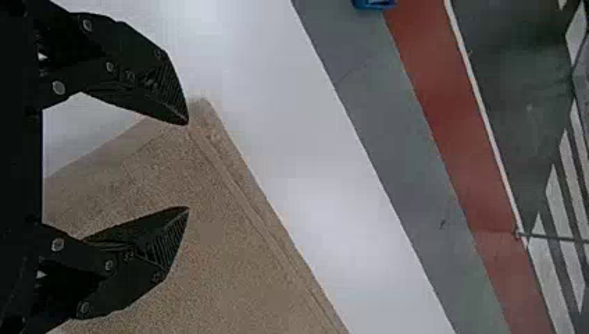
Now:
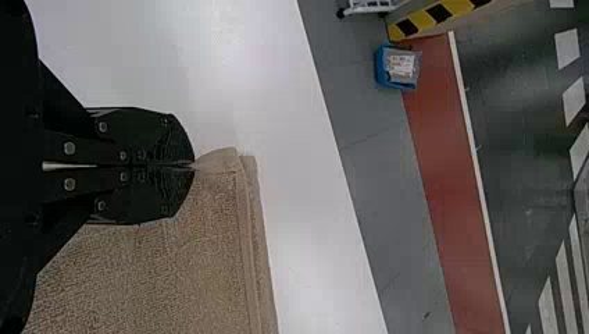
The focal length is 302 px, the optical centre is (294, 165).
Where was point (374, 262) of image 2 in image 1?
[385, 185]
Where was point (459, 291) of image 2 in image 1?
[469, 195]
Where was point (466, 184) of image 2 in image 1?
[462, 92]
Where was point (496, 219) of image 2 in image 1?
[496, 120]
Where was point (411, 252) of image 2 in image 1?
[419, 169]
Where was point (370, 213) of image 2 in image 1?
[372, 140]
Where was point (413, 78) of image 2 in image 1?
out of view
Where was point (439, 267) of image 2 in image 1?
[447, 177]
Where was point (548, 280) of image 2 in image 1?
[552, 168]
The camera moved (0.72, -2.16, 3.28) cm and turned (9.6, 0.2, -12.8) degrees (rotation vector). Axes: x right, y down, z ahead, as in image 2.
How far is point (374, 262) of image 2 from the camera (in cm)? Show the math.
In image 1: (385, 185)
Lens distortion: small
With the camera's turn undone = (385, 185) rotated by (-9.6, -0.2, 12.8) degrees = (374, 257)
Shift in y = 257 - 262 = -5 px, too small to triangulate
Depth: about 166.0 cm
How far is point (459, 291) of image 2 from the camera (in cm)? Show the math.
In image 1: (469, 195)
Lens distortion: small
With the camera's turn undone = (469, 195) rotated by (-9.6, -0.2, 12.8) degrees = (458, 287)
Shift in y = 287 - 291 = -4 px, too small to triangulate
Depth: about 227.7 cm
